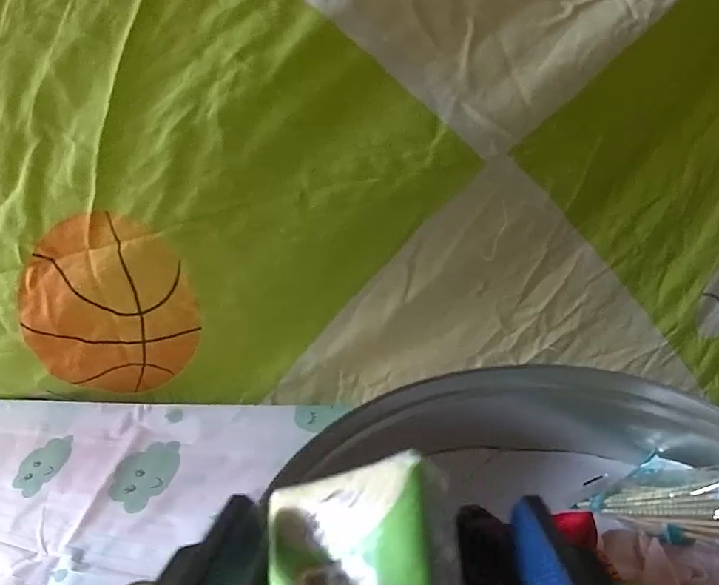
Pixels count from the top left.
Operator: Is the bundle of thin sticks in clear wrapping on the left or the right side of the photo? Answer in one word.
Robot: Right
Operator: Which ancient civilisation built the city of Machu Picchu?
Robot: The Inca
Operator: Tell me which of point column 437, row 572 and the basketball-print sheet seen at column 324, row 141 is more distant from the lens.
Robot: the basketball-print sheet seen at column 324, row 141
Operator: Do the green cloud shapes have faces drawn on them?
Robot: Yes, the green clouds have little faces.
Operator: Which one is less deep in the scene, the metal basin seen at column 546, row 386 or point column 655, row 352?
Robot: the metal basin seen at column 546, row 386
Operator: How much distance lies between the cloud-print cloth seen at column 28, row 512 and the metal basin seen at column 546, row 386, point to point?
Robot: 33.0 centimeters
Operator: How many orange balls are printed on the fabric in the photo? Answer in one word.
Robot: One
